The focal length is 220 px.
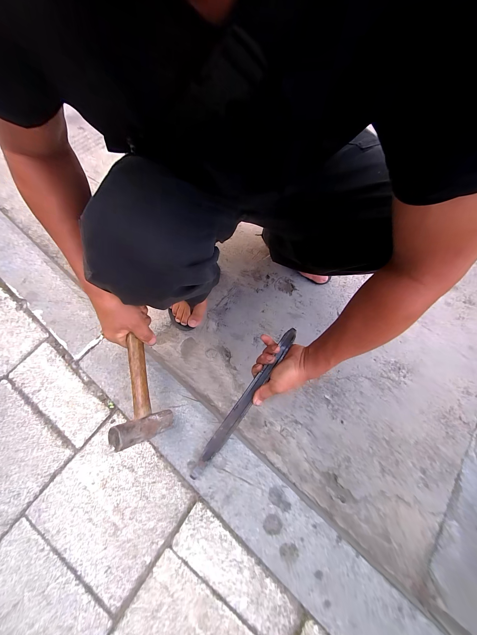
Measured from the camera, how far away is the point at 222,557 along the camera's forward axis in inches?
15.65

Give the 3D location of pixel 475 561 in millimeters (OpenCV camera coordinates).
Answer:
(547, 565, 513)

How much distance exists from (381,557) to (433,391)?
415 mm

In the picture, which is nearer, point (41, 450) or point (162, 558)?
point (162, 558)

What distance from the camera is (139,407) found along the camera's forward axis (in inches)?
15.71

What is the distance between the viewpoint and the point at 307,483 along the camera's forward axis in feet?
1.764

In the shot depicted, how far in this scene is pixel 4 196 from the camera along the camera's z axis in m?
0.709

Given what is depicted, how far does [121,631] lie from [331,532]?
38.6 centimetres

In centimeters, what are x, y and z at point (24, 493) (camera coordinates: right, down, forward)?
(-41.3, 34.1, 42.9)

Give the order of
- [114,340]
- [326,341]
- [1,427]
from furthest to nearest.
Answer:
[1,427] → [114,340] → [326,341]

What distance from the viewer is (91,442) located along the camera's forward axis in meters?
0.462

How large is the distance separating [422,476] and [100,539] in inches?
28.57

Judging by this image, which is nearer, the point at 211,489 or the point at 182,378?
the point at 211,489

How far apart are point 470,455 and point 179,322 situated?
85.4 centimetres

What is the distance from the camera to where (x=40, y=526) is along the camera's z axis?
41.0 cm

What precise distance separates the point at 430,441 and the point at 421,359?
0.718ft

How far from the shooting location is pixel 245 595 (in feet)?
1.254

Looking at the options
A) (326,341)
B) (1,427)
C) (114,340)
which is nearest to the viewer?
(326,341)

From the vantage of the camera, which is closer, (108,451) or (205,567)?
(205,567)

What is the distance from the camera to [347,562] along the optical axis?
39.4 centimetres

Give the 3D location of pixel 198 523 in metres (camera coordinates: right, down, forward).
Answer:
(-0.074, 0.383, 0.413)

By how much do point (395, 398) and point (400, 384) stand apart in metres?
0.042

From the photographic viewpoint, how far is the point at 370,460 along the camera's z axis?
0.555m
